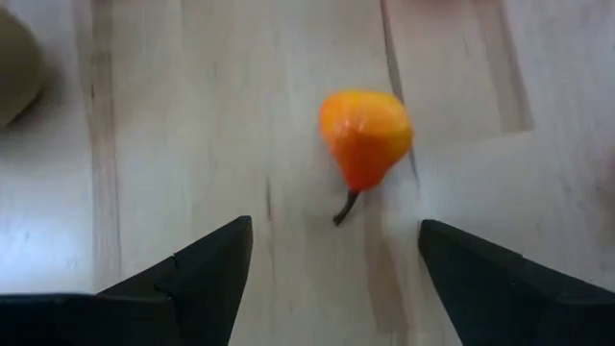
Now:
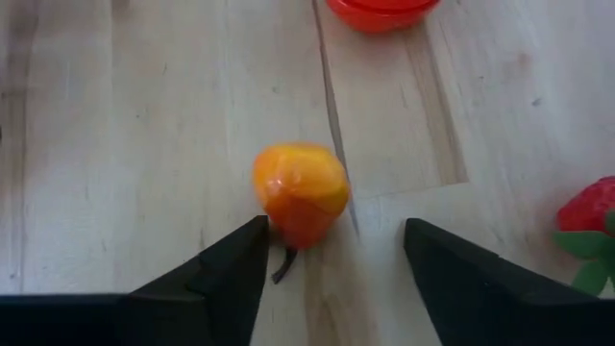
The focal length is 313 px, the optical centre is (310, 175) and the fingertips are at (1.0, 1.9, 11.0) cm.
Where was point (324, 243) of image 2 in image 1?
[383, 190]
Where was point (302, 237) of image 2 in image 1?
[365, 180]
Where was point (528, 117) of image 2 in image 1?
[604, 62]
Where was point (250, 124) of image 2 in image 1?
[311, 78]
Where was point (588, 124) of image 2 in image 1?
out of view
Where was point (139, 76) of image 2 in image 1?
[207, 36]
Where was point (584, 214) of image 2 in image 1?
out of view
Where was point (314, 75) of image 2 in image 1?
[374, 29]
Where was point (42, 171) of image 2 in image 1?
[128, 125]
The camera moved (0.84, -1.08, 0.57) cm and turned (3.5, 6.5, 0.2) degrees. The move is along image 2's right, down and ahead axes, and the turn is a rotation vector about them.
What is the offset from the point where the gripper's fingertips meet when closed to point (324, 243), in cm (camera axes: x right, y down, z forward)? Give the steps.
In image 1: (383, 190)
Lens distortion: small
With the camera's turn undone = (383, 190) rotated by (-3.5, -6.5, -0.2) degrees = (347, 209)
Shift in y = 209 - 243 = -34 px
Pixels from centre = 209 - 175 = 34 px
Depth = (focal length * move down - pixels from centre * move ahead) / shift = (313 * (-1.08) - 34 * 0.57) / (-34) = (-338.04 - 19.38) / (-34) = -357.42 / (-34) = 10.5 cm
Right of the camera = (x - centre x) * depth / focal length = (324 - 310) * 10.5 / 313 = 0.5 cm
Down from the camera = (y - centre y) * depth / focal length = (243 - 175) * 10.5 / 313 = 2.3 cm
From the fingertips = (right, down, depth) - fingertips = (0.5, 2.3, 10.5) - (1.0, 1.9, 11.0) = (-0.5, 0.4, -0.5) cm
Between the fingers? yes
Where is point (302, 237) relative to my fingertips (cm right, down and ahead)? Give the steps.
In image 1: (365, 180)
Lens distortion: small
With the camera's turn undone = (365, 180) rotated by (-3.5, -6.5, -0.2) degrees = (329, 199)
Shift in y = 199 - 237 = -38 px
Pixels from centre = 199 - 175 = 24 px
Depth = (focal length * move down - pixels from centre * move ahead) / shift = (313 * (-1.08) - 24 * 0.57) / (-38) = (-338.04 - 13.68) / (-38) = -351.72 / (-38) = 9.3 cm
Right of the camera = (x - centre x) * depth / focal length = (302 - 310) * 9.3 / 313 = -0.2 cm
Down from the camera = (y - centre y) * depth / focal length = (237 - 175) * 9.3 / 313 = 1.8 cm
From the fingertips = (right, down, depth) - fingertips = (-0.2, 1.8, 9.3) - (1.0, 1.9, 11.0) = (-1.2, -0.1, -1.7) cm
Between the fingers? yes
